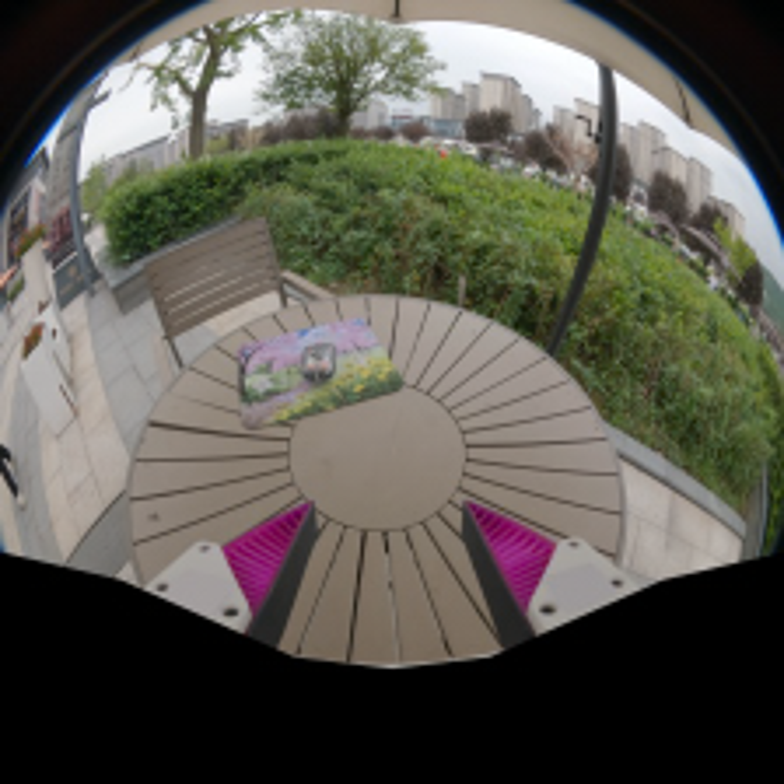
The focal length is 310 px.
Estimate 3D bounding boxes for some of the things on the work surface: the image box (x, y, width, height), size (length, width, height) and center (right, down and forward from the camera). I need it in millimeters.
1. colorful floral placemat: [238, 318, 164, 112], [267, 209, 27], [-142, -54, 521] mm

